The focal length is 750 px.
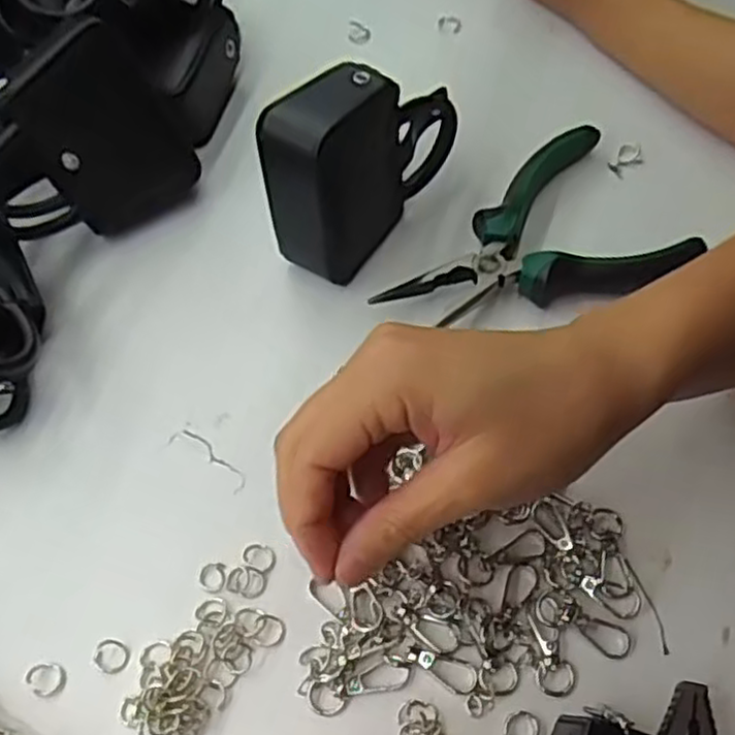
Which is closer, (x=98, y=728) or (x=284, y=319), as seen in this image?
(x=98, y=728)

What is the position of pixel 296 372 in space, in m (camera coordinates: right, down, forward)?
(-0.031, 0.006, 0.359)

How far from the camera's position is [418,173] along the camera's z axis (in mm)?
398

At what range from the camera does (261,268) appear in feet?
1.292

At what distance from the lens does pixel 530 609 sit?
28.3 centimetres

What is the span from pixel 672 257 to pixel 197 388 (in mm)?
232

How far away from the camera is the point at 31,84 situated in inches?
14.27

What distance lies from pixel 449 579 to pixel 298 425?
9.6cm

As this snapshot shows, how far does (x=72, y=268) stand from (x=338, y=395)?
224mm

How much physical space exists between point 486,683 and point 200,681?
0.111 metres

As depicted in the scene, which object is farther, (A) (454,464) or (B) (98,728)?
(B) (98,728)

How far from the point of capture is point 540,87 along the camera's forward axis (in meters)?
0.455

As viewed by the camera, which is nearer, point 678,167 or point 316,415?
point 316,415

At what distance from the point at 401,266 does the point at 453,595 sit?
0.571 feet

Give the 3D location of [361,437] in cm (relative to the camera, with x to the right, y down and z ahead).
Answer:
(-0.1, 2.3, 23.2)

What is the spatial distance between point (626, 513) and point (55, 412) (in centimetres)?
25.9

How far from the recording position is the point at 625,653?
0.269m

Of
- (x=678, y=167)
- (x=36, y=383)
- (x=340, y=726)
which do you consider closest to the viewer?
(x=340, y=726)

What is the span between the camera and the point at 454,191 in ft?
1.340

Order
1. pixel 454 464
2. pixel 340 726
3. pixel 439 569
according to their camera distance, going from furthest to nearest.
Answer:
pixel 439 569
pixel 340 726
pixel 454 464

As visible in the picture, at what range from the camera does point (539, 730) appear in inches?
10.07

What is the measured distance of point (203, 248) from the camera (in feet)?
1.329

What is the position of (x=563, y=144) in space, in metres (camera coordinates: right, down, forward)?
(0.102, -0.109, 0.400)
